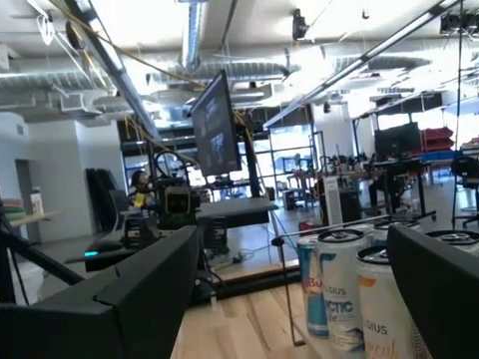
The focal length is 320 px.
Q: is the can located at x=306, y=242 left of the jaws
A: no
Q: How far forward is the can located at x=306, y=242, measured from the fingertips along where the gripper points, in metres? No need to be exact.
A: 0.30
